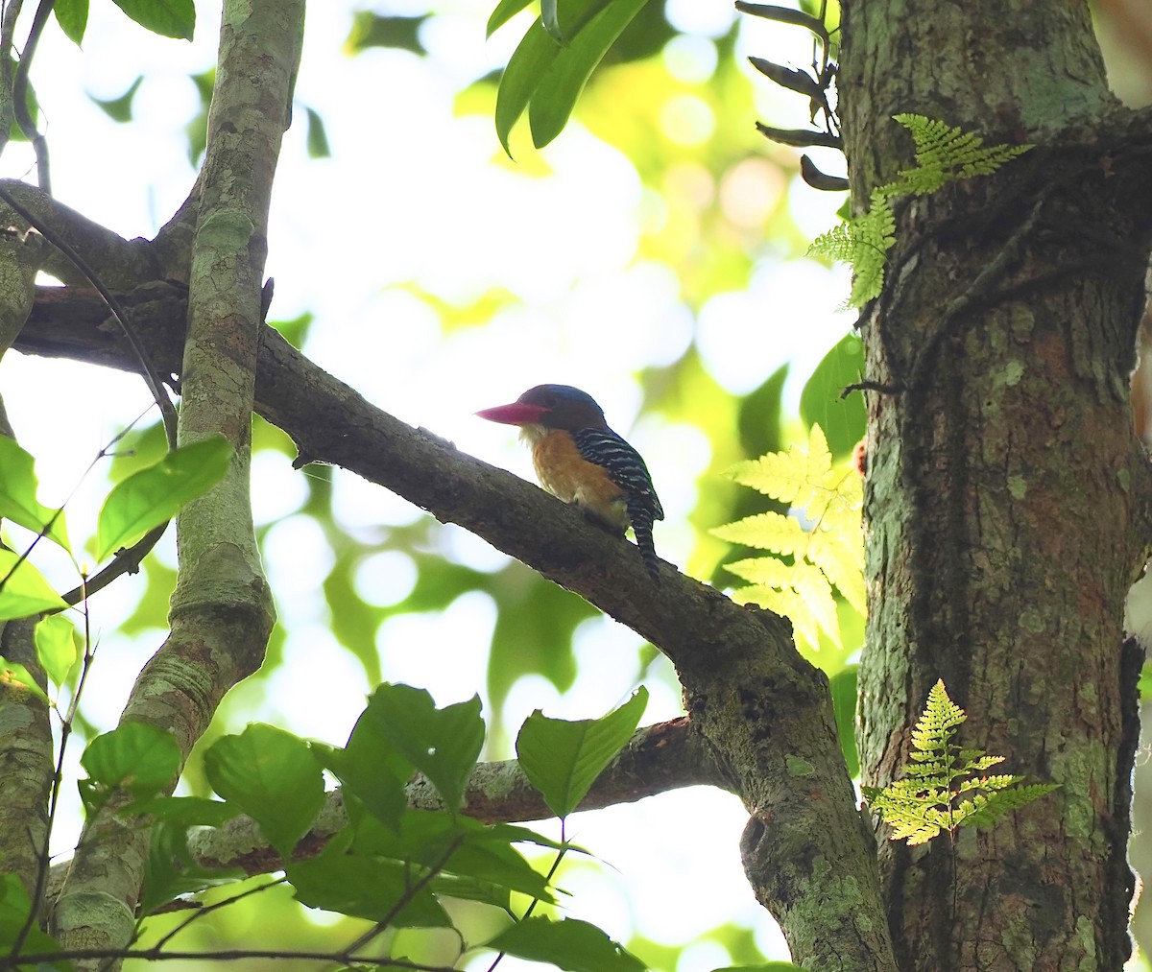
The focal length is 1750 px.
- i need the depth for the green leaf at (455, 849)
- Roughly 114.1 centimetres.
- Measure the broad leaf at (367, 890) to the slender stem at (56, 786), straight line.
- Roughly 21.2 centimetres.
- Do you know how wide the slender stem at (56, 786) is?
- Roughly 0.4 centimetres.
